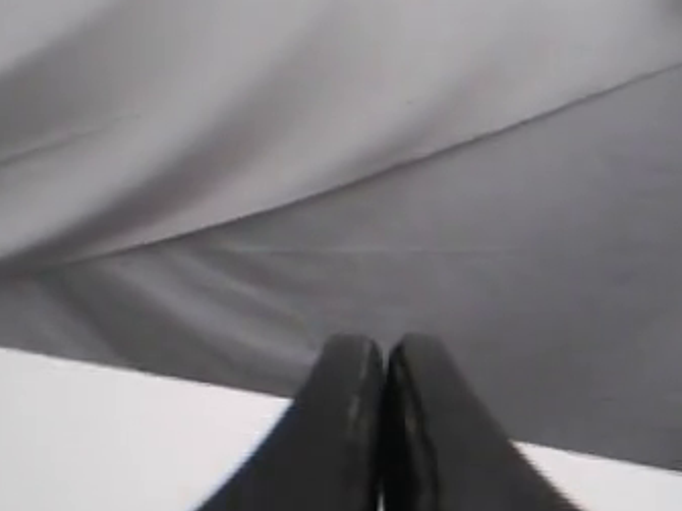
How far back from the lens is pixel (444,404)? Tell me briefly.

The z-distance from the camera to pixel (444,404) is 10.0cm.

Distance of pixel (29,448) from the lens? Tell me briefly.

The camera sees pixel (29,448) at a depth of 85.1cm.

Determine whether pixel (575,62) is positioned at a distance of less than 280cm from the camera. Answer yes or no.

yes

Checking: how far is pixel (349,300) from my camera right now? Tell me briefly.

Relative to the camera, pixel (349,300) sits at a depth of 146.8cm.

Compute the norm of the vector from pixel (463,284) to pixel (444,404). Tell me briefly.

In the real scene, pixel (463,284) and pixel (444,404) are separated by 130.3cm, point to point.

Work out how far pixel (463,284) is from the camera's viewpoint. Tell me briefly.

Pixel (463,284) lies at roughly 139.3cm from the camera.

